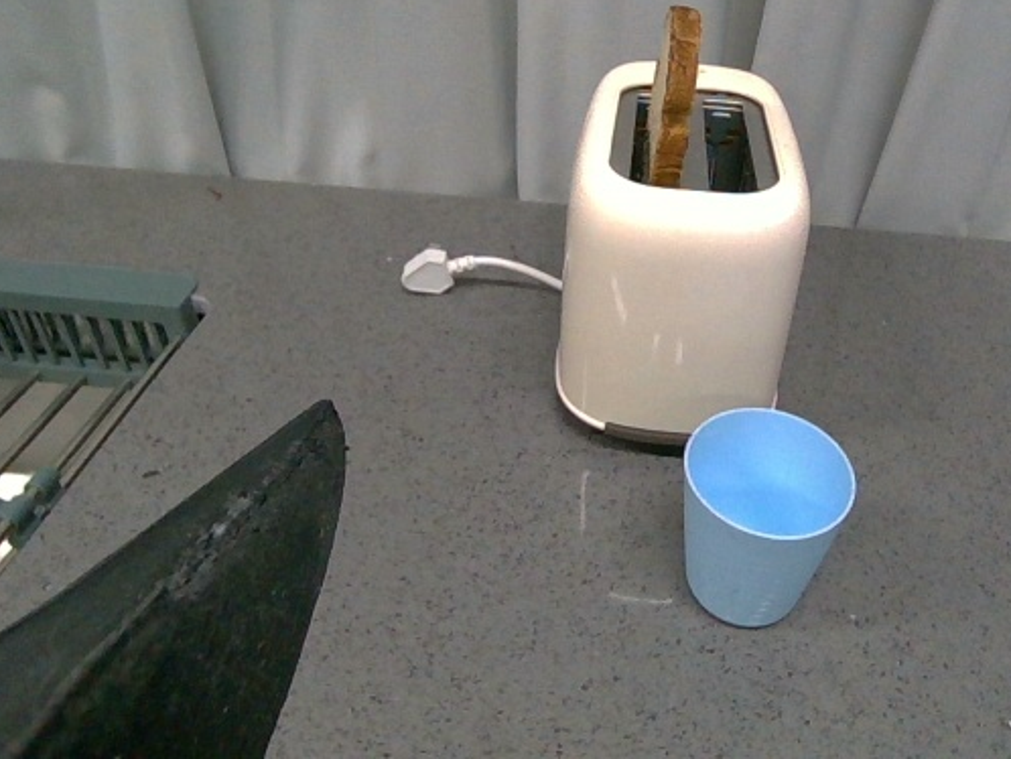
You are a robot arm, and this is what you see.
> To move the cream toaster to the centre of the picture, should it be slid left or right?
Left.
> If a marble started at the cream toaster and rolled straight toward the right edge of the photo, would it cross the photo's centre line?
No.
